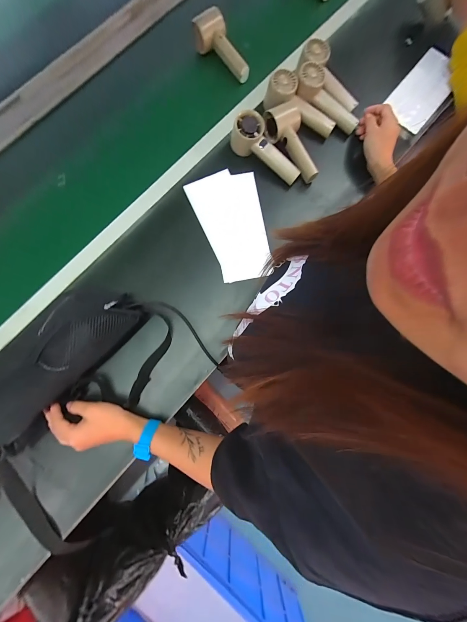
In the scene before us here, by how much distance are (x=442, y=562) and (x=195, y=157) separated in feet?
2.054

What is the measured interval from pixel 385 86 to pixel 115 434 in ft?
3.192

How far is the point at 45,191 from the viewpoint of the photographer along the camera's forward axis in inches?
28.02

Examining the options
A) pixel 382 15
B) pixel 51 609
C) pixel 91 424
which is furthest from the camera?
pixel 382 15

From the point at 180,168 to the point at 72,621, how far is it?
0.951 meters

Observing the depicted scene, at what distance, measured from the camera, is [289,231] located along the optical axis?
30.4 cm

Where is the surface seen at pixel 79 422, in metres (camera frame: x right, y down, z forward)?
(-0.233, 0.169, 0.381)

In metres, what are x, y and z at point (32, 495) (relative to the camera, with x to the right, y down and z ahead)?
(-0.326, 0.299, 0.405)

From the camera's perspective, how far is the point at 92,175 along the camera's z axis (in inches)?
29.53

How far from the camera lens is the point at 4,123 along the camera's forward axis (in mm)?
575

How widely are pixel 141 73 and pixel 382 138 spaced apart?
1.851 ft

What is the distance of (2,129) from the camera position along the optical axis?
1.901ft

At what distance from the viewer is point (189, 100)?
66.4cm

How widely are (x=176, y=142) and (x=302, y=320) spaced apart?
813 millimetres

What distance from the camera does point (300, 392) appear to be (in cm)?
20.6

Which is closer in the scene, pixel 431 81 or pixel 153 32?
pixel 153 32

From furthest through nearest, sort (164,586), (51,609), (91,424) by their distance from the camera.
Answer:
1. (164,586)
2. (51,609)
3. (91,424)

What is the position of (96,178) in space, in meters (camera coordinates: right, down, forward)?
(-0.418, -0.404, 0.762)

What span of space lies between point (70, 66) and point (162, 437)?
79.7cm

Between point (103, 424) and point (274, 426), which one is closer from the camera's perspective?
point (274, 426)

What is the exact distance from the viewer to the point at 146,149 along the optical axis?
77.8 cm

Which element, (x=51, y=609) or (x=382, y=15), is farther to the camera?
(x=382, y=15)

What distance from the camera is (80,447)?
0.383m
